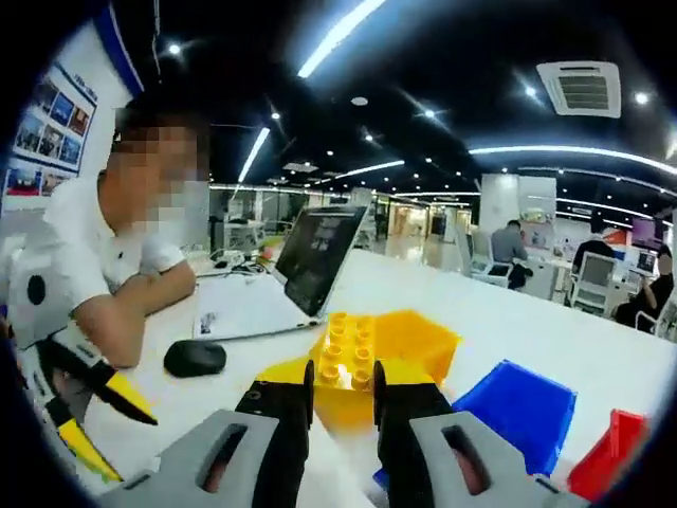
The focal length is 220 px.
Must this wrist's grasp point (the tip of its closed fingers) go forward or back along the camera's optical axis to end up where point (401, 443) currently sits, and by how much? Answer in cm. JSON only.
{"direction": "back", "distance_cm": 7.9}

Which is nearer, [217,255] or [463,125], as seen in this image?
[217,255]

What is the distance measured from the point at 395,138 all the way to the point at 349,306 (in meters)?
3.895

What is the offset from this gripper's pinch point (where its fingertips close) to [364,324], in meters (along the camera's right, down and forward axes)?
(0.002, -0.012, 0.010)

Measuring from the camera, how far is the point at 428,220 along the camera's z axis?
15.639ft

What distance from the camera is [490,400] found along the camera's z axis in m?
0.160

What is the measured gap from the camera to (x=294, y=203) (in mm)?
5031

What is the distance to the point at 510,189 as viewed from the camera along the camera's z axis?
373.4 cm

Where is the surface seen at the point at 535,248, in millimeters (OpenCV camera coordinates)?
(3019, -126, 2537)

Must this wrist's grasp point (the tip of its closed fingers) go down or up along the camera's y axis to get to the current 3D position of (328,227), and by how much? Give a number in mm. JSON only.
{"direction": "up", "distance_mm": 125}

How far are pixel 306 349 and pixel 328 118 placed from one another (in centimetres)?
368.7

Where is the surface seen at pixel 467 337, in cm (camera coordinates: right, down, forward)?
(25.7, 16.8, 39.2)

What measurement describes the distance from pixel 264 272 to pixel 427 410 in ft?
2.457

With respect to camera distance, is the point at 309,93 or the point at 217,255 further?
the point at 309,93

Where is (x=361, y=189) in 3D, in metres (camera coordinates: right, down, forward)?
(0.409, -1.518, 4.957)

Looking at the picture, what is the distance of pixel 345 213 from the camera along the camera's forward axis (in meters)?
0.495

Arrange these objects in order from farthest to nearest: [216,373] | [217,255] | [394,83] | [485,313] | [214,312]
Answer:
[394,83] → [217,255] → [485,313] → [214,312] → [216,373]

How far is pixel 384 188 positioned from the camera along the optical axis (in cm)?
492.2

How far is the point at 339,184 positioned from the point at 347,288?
4.716 m

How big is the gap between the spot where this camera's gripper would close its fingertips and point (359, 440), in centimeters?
14.1

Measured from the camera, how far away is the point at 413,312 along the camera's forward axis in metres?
0.325

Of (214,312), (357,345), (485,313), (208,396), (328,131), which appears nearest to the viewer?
(357,345)

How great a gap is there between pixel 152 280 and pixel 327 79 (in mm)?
2898

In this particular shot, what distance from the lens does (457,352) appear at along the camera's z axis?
336mm

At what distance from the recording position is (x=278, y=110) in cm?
288.8

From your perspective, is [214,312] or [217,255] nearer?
[214,312]

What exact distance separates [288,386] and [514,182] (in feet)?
17.853
